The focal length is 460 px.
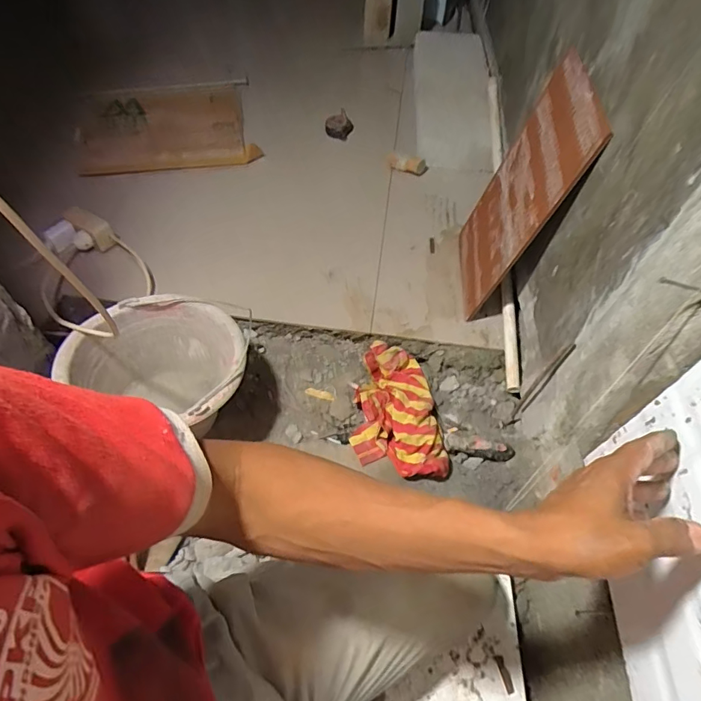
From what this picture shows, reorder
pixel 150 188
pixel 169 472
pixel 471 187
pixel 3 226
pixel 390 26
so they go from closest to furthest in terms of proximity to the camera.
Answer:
pixel 169 472 → pixel 3 226 → pixel 471 187 → pixel 150 188 → pixel 390 26

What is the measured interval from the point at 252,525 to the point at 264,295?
134.6cm

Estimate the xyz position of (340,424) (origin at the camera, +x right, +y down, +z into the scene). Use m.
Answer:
(-0.018, 0.136, 0.848)

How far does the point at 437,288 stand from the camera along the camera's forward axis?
98.6 cm

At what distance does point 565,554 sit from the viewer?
11.93 inches

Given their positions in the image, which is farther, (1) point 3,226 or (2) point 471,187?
(2) point 471,187

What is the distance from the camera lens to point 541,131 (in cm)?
75.2

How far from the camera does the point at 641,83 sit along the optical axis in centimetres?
52.6

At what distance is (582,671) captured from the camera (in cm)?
55.2

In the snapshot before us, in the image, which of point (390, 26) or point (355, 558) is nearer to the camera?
point (355, 558)

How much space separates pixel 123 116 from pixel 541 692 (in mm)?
1586

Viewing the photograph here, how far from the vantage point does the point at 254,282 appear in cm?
158.9

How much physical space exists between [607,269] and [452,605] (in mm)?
445

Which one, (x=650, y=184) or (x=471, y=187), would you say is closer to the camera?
(x=650, y=184)

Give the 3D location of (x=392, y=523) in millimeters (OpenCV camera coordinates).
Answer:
(30, 123, 328)

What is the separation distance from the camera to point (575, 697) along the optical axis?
565 millimetres

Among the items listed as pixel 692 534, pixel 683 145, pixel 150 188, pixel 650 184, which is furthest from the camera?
pixel 150 188

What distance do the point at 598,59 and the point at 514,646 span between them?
32.63 inches

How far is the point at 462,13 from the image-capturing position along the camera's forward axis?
5.695 ft

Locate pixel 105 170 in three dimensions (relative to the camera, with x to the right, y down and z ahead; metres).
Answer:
(-0.627, -0.461, 1.183)

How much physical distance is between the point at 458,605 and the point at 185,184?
1.184 m

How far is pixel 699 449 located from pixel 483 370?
0.503 m

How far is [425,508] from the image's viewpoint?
1.074 ft
